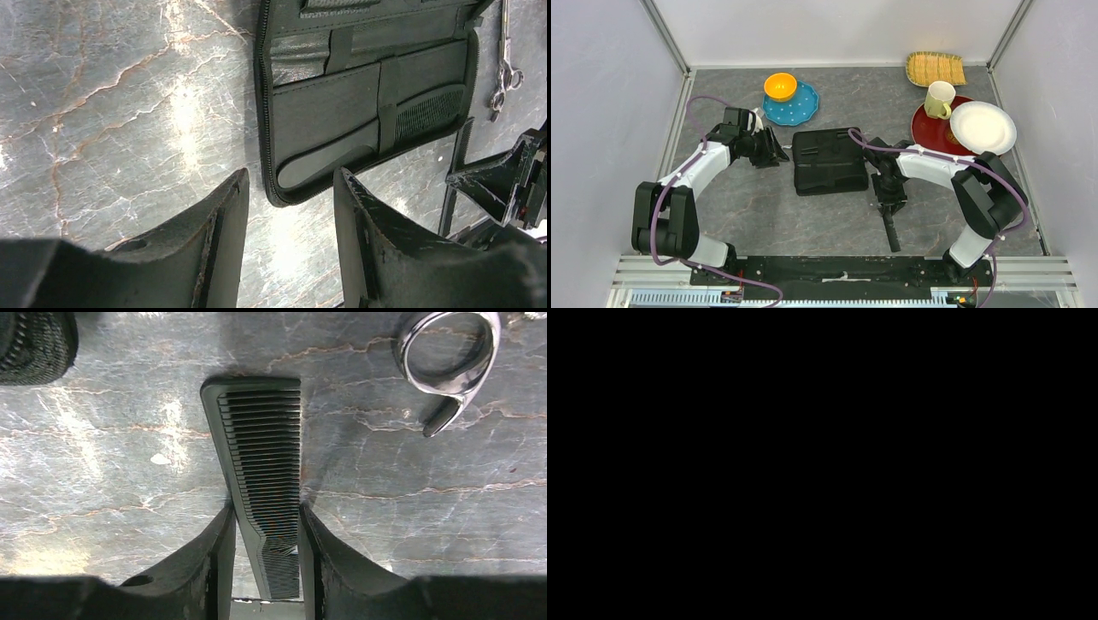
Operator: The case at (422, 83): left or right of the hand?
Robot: It's right for the case at (422, 83).
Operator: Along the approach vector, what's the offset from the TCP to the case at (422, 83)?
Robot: It's 0.138 metres.
